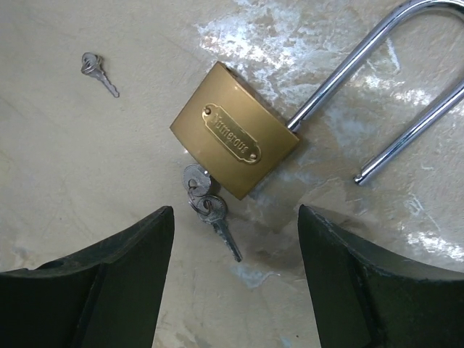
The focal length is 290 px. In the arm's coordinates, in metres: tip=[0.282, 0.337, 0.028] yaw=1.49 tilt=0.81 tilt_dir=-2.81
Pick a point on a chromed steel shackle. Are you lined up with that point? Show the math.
Chromed steel shackle: pixel (417, 130)
Going straight down, the gripper lands at: (246, 205)
Gap right in the image ≈ 0.082 m
Gap up in the image ≈ 0.042 m
Image right, in the arm's axes = (cos(yaw), sin(yaw)) = (cos(1.49), sin(1.49)) = (0.081, 0.997)
Image up, in the arm's axes = (-sin(yaw), cos(yaw)) = (-0.997, 0.081)
Move = gap right × image right + gap up × image up = 0.082 × (0.081, 0.997) + 0.042 × (-0.997, 0.081) = (-0.035, 0.085) m
New position = tip + move = (0.282, 0.337) + (-0.035, 0.085) = (0.247, 0.422) m
Distance to move = √((-0.035)² + 0.085²) = 0.092 m
Lined up (within 0.02 m)? 0.092 ≥ 0.02, so no
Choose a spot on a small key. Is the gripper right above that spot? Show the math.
Small key: pixel (90, 68)
Going straight down, the gripper lands at: (246, 205)
Gap right in the image ≈ -0.103 m
Gap up in the image ≈ 0.083 m
Image right, in the arm's axes = (cos(yaw), sin(yaw)) = (cos(1.49), sin(1.49)) = (0.081, 0.997)
Image up, in the arm's axes = (-sin(yaw), cos(yaw)) = (-0.997, 0.081)
Move = gap right × image right + gap up × image up = -0.103 × (0.081, 0.997) + 0.083 × (-0.997, 0.081) = (-0.091, -0.096) m
New position = tip + move = (0.282, 0.337) + (-0.091, -0.096) = (0.191, 0.241) m
Distance to move = √((-0.091)² + (-0.096)²) = 0.132 m
Lined up (within 0.02 m)? 0.132 ≥ 0.02, so no
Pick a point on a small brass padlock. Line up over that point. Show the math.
Small brass padlock: pixel (233, 134)
Going straight down, the gripper lands at: (246, 205)
Gap right in the image ≈ 0.000 m
Gap up in the image ≈ 0.040 m
Image right, in the arm's axes = (cos(yaw), sin(yaw)) = (cos(1.49), sin(1.49)) = (0.081, 0.997)
Image up, in the arm's axes = (-sin(yaw), cos(yaw)) = (-0.997, 0.081)
Move = gap right × image right + gap up × image up = 0.000 × (0.081, 0.997) + 0.040 × (-0.997, 0.081) = (-0.040, 0.003) m
New position = tip + move = (0.282, 0.337) + (-0.040, 0.003) = (0.242, 0.340) m
Distance to move = √((-0.040)² + 0.003²) = 0.040 m
Lined up already (within 0.02 m)? 0.040 ≥ 0.02, so no
